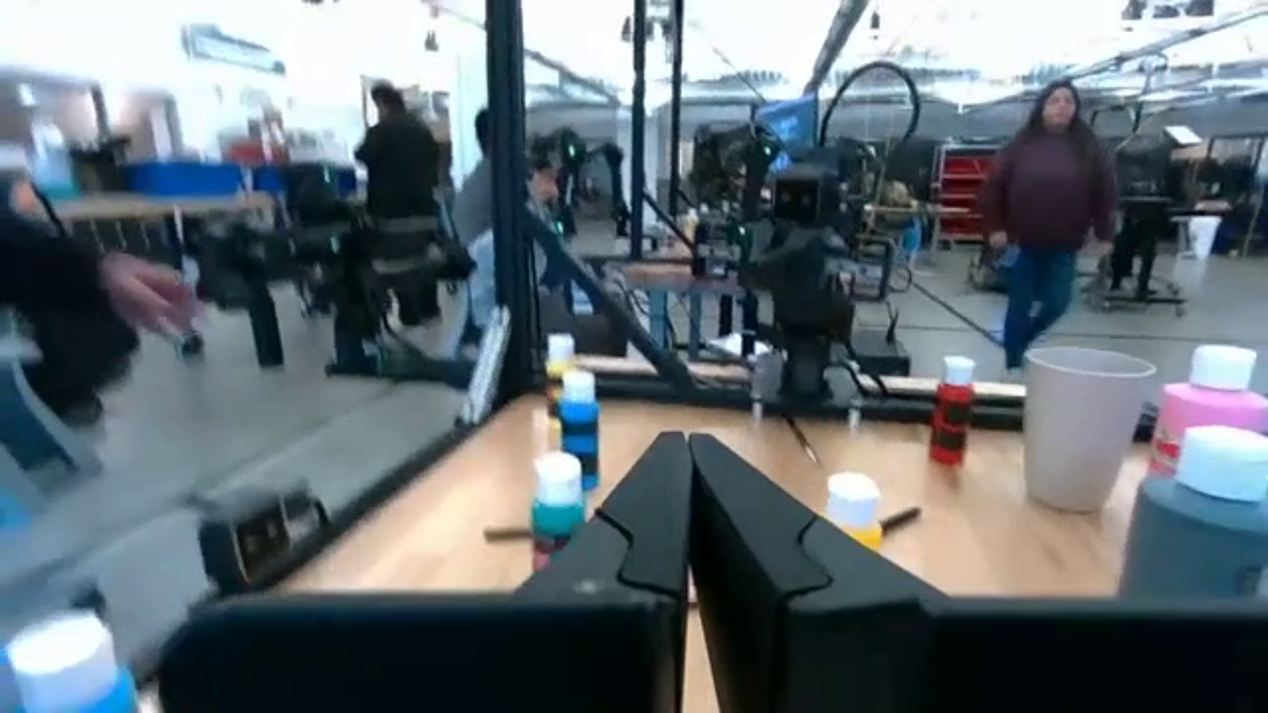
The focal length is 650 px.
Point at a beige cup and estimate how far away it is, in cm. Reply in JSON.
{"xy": [1090, 385], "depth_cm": 48.9}
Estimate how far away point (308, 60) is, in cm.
464.4
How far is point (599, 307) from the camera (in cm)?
78.2
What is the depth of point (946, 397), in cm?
61.1
